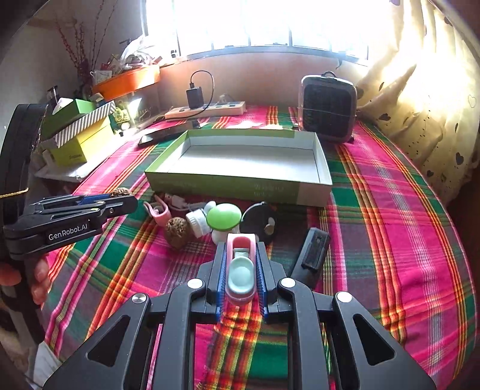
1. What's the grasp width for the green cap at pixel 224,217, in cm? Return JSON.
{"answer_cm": 3.2}
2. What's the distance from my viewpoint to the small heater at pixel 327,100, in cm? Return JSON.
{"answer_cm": 27.7}
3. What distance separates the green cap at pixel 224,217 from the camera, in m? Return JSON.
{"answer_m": 0.169}
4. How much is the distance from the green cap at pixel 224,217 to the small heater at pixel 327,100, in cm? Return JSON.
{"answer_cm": 28.9}
